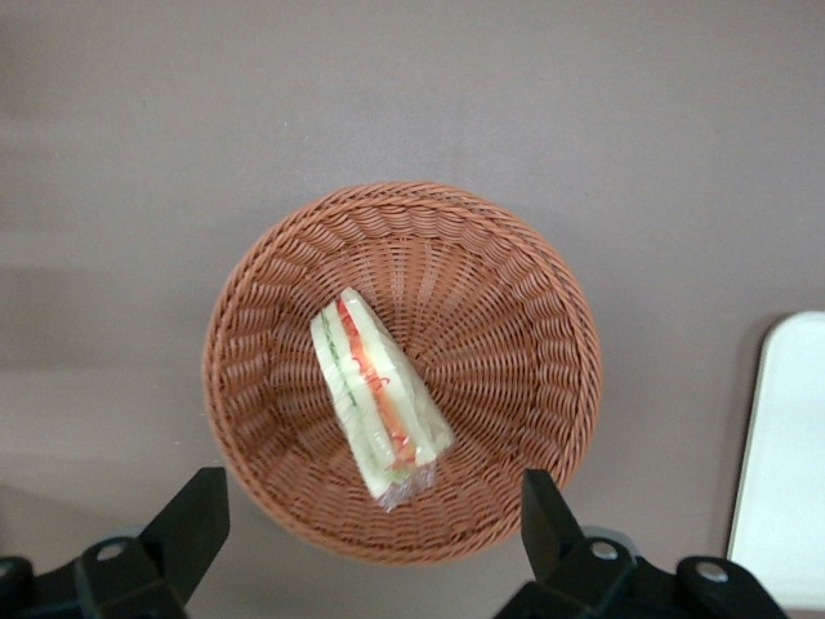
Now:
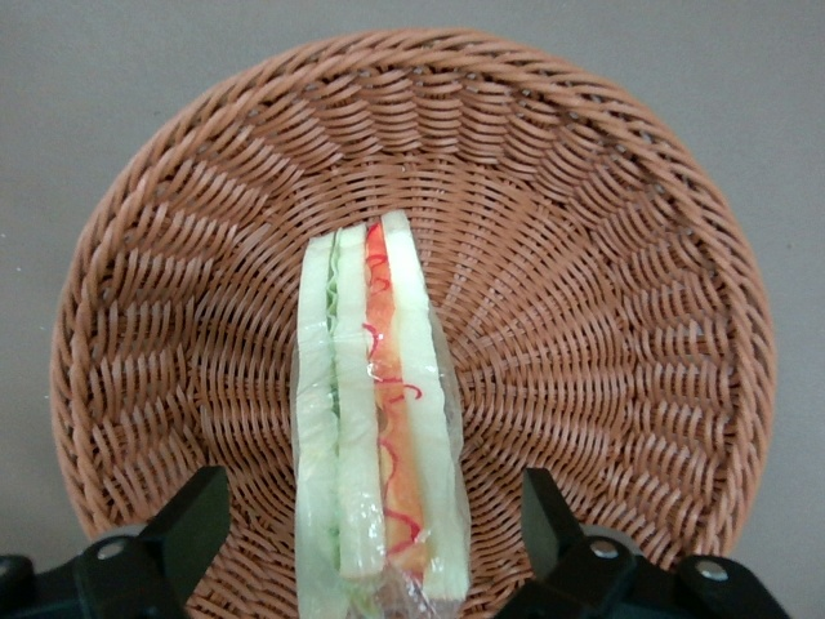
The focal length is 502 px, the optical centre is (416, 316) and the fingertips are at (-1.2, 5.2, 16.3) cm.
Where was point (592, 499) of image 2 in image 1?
[517, 429]
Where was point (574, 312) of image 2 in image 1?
[494, 317]
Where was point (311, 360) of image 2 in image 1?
[335, 385]
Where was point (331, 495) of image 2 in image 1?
[365, 440]
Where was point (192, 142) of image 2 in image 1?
[249, 276]
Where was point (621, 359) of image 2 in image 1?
[527, 343]
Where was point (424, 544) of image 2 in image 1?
[409, 443]
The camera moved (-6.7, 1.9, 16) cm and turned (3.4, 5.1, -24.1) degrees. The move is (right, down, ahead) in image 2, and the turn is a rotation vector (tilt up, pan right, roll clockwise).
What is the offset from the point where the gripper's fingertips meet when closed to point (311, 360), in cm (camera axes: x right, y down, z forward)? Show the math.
Same point in image 1: (335, 385)
Lens distortion: small
Corrected for the turn = (335, 385) rotated by (-3.4, -5.1, 24.1) degrees = (261, 367)
Parallax in x = 261 - 311 = -50 px
Pixels from centre = 261 - 416 = -155 px
Depth = (focal length * move right - pixels from centre * move ahead) / parallax = (502 * (-6.7) - (-155) * 16) / (-50) = (-3363.4 - (-2480)) / (-50) = -883.4 / (-50) = 17.7 cm
Right of the camera = (x - centre x) * depth / focal length = (311 - 416) * 17.7 / 502 = -3.7 cm
Down from the camera = (y - centre y) * depth / focal length = (360 - 316) * 17.7 / 502 = 1.6 cm
From the fingertips = (right, down, depth) - fingertips = (-3.7, 1.6, 17.7) - (-1.2, 5.2, 16.3) = (-2.5, -3.6, 1.4) cm
Is that point where the fingertips would close? no
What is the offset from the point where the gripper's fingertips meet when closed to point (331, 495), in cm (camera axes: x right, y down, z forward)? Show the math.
Same point in image 1: (365, 440)
Lens distortion: small
Corrected for the turn = (365, 440) rotated by (-3.4, -5.1, 24.1) degrees = (265, 431)
Parallax in x = 265 - 331 = -66 px
Pixels from centre = 265 - 416 = -151 px
Depth = (focal length * move right - pixels from centre * move ahead) / parallax = (502 * (-6.7) - (-151) * 16) / (-66) = (-3363.4 - (-2416)) / (-66) = -947.4 / (-66) = 14.4 cm
Right of the camera = (x - centre x) * depth / focal length = (331 - 416) * 14.4 / 502 = -2.4 cm
Down from the camera = (y - centre y) * depth / focal length = (495 - 316) * 14.4 / 502 = 5.1 cm
From the fingertips = (right, down, depth) - fingertips = (-2.4, 5.1, 14.4) - (-1.2, 5.2, 16.3) = (-1.2, -0.1, -1.9) cm
Is that point where the fingertips would close? yes
